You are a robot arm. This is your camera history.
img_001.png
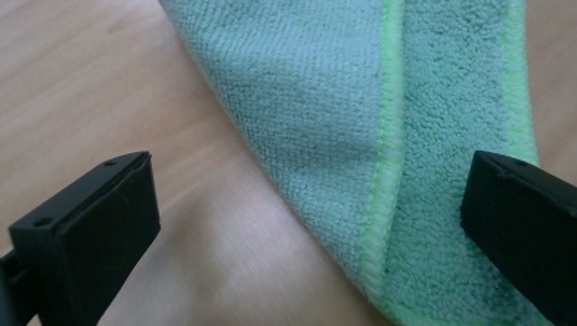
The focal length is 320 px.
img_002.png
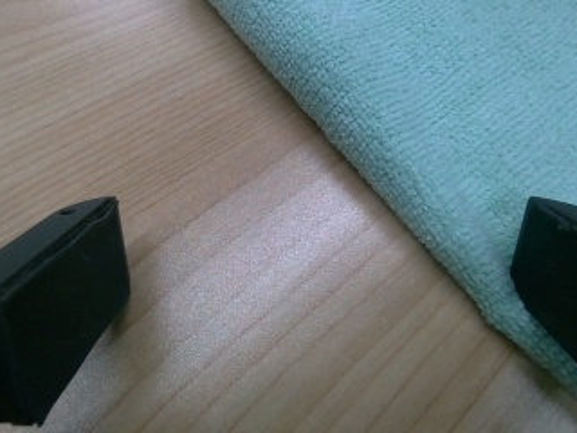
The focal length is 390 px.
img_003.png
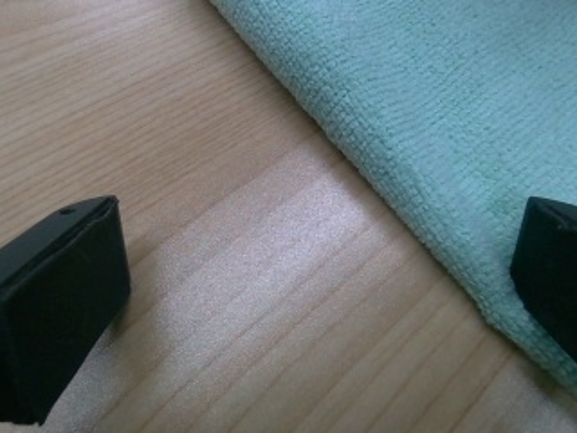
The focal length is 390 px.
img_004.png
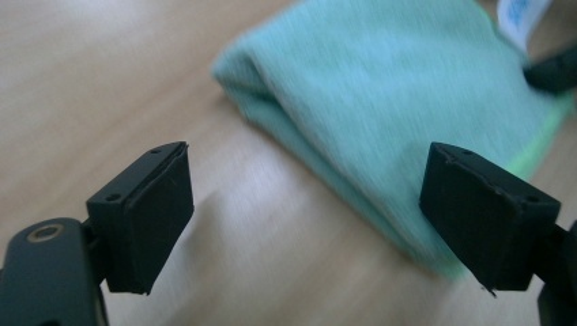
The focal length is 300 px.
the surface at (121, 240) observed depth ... 6.5 centimetres
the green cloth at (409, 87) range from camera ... 11.5 centimetres
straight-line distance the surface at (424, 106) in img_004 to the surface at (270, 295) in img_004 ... 9.0 centimetres
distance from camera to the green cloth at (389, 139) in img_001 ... 8.8 centimetres
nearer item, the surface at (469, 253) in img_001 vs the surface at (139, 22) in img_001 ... the surface at (469, 253) in img_001
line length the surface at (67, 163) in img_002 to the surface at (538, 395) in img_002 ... 13.3 centimetres
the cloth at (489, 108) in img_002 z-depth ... 10.4 centimetres
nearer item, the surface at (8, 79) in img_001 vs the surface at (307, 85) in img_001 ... the surface at (307, 85) in img_001
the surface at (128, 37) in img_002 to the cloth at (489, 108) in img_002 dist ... 11.3 centimetres
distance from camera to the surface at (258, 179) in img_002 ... 10.9 centimetres
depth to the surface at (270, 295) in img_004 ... 10.5 centimetres
